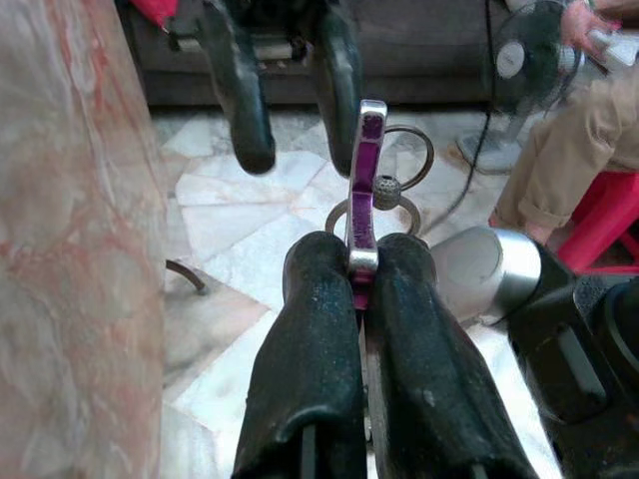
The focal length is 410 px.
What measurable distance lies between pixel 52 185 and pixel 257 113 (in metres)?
0.301

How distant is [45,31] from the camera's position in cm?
38.1

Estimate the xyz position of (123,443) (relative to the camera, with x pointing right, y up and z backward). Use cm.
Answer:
(-21.6, -21.8, -43.4)

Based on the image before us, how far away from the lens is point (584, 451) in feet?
0.750

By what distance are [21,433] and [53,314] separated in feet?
0.322

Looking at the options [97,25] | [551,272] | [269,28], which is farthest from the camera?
[97,25]

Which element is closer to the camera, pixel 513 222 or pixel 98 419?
pixel 98 419

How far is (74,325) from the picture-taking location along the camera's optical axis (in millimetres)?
372

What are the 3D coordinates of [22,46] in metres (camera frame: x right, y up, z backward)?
(-0.255, 0.166, -0.341)

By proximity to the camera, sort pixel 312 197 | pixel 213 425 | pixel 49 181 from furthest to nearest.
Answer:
pixel 312 197 > pixel 213 425 > pixel 49 181

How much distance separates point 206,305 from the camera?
3.216ft

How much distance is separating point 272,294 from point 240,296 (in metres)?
0.079

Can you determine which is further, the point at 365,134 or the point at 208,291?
the point at 208,291

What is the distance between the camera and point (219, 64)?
176 millimetres

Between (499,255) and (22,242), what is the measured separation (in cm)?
37.0

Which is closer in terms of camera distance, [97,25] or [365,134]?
[365,134]

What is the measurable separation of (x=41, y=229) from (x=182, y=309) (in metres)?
0.656

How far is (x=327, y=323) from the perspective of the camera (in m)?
0.065

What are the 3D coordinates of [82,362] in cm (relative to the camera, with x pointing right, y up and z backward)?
(-22.4, -11.3, -37.5)

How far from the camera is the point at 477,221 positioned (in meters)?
1.251

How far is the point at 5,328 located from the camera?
0.274 metres

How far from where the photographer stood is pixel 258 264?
106.6 centimetres

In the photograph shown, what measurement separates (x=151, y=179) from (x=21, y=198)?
0.447 metres
